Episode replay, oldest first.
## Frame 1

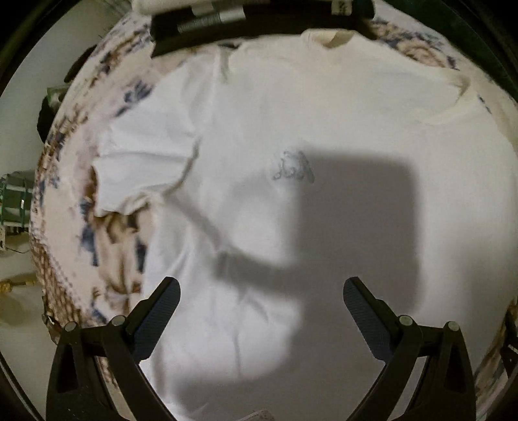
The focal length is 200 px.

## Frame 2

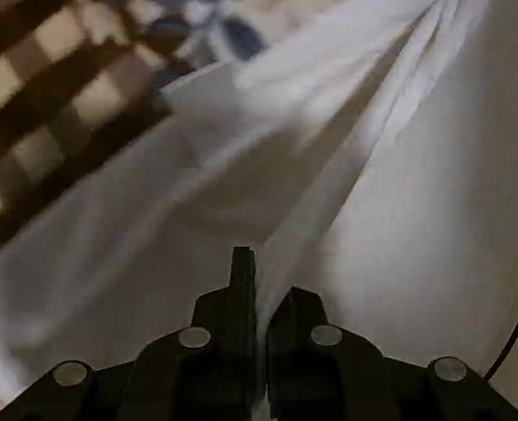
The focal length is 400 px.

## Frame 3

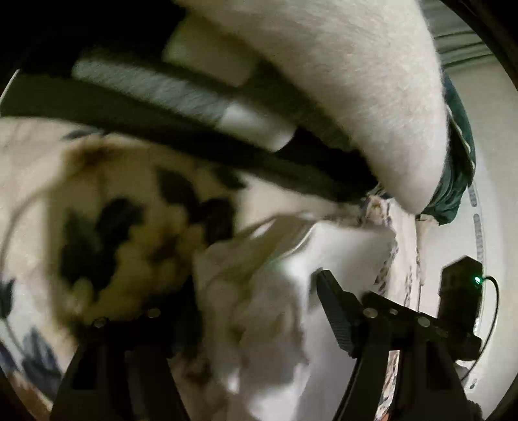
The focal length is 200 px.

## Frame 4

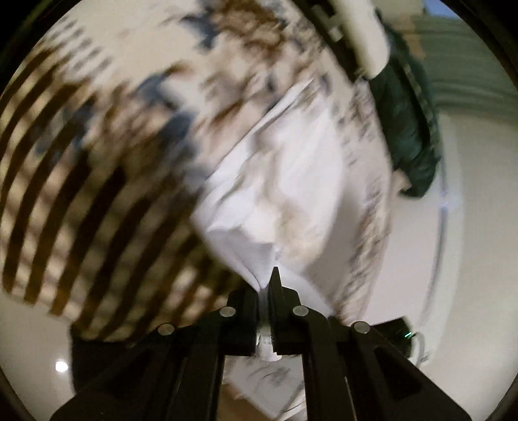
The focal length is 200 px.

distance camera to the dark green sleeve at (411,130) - 20.4 inches
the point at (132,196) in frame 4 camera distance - 5.1 inches
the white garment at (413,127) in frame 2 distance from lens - 6.5 inches
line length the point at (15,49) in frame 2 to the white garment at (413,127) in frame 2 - 6.4 inches
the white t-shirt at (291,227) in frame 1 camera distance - 5.7 inches
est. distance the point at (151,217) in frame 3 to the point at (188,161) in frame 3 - 1.7 inches
